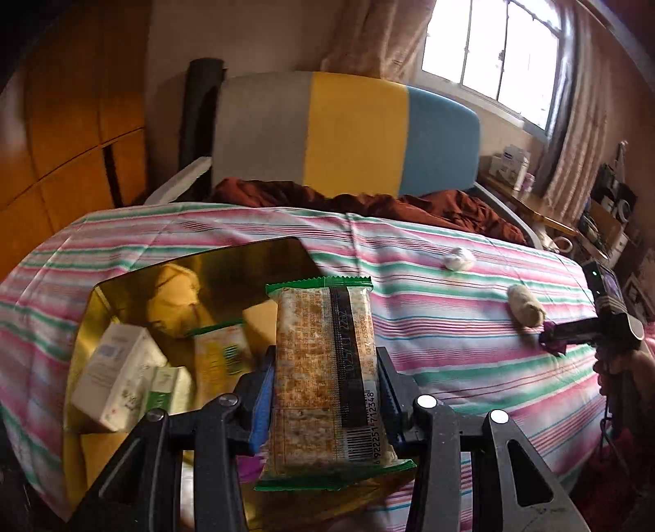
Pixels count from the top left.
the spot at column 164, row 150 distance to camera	957 millimetres.
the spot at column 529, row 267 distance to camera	441 millimetres.
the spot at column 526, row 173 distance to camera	1007 millimetres.
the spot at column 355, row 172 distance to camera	885 millimetres.
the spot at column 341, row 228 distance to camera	422 millimetres.
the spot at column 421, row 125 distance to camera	790 millimetres.
